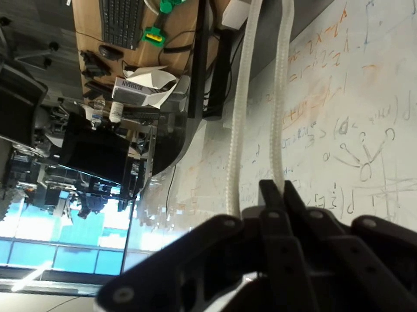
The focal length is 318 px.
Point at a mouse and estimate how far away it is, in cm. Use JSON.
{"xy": [110, 52], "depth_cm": 153.2}
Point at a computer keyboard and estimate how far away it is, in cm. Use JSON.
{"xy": [120, 20], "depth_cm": 128.5}
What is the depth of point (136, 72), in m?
1.60
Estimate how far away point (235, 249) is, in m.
0.12
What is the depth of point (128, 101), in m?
1.98
